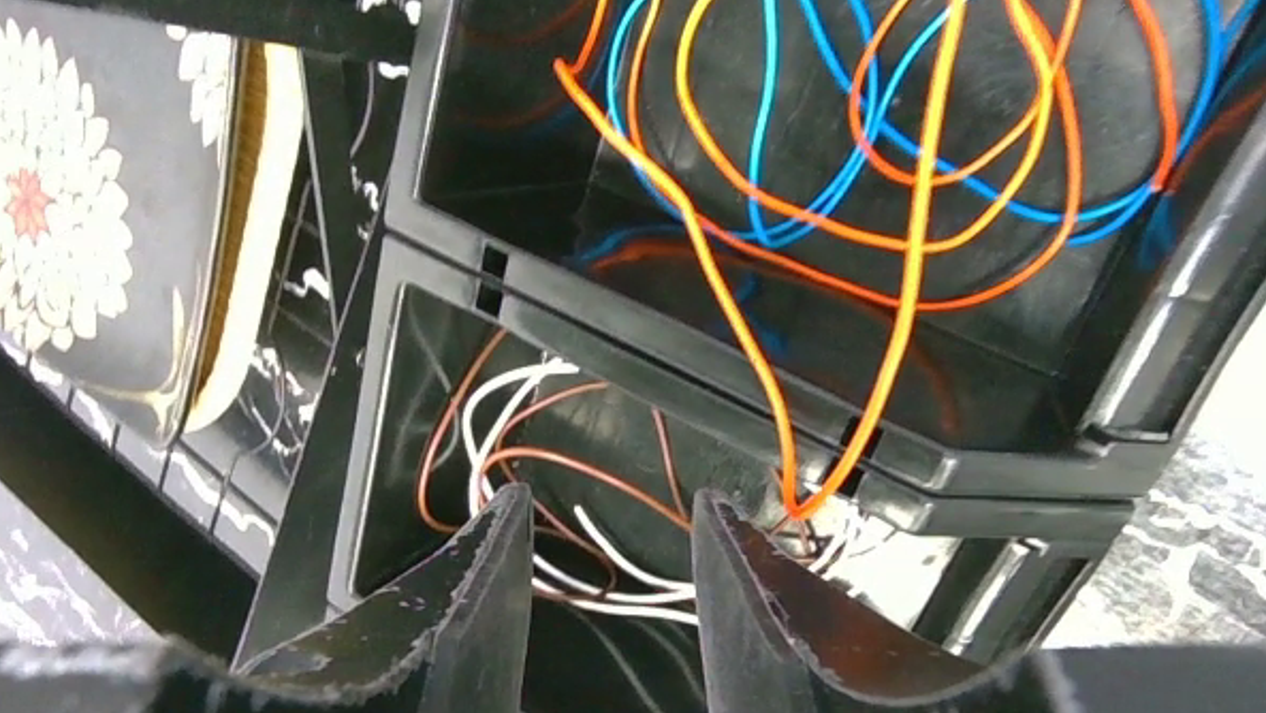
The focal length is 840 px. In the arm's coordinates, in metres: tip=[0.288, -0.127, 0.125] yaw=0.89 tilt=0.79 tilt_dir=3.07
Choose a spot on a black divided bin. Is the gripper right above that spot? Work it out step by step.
Black divided bin: at (1055, 393)
Spot straight below the gripper: (807, 376)
Gap right in the image ≈ 0.064 m
Gap up in the image ≈ 0.005 m, after correcting for the viewing angle (in raw pixels, the point is below the landing spot)
Image right, in the arm's axes = (cos(yaw), sin(yaw)) = (cos(0.89), sin(0.89)) = (0.629, 0.777)
Image up, in the arm's axes = (-sin(yaw), cos(yaw)) = (-0.777, 0.629)
Move = gap right × image right + gap up × image up = 0.064 × (0.629, 0.777) + 0.005 × (-0.777, 0.629) = (0.036, 0.053) m
Target = tip + move = (0.288, -0.127) + (0.036, 0.053) = (0.324, -0.074) m
Distance to move = √(0.036² + 0.053²) = 0.064 m
Lined up (within 0.02 m)? 0.064 ≥ 0.02, so no
